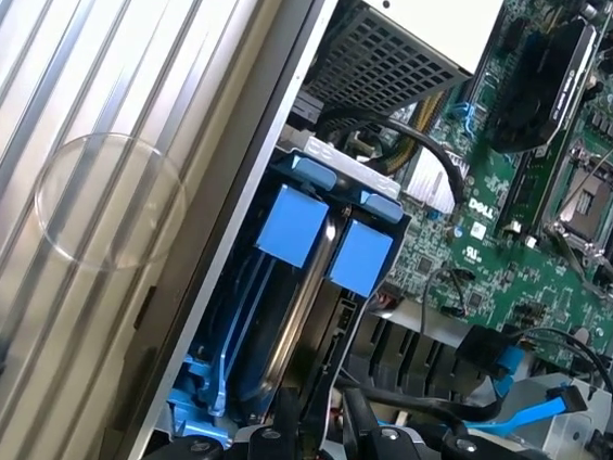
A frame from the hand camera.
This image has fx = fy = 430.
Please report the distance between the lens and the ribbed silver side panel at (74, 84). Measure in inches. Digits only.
11.1

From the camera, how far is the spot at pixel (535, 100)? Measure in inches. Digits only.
12.3

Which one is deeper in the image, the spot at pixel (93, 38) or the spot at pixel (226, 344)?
spot at pixel (93, 38)

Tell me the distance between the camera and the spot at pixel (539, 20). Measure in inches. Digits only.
14.4

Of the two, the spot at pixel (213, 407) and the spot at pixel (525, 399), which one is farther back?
spot at pixel (525, 399)

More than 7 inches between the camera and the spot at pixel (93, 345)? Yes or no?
Yes.

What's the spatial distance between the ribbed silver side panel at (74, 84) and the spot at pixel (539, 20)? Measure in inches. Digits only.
14.6

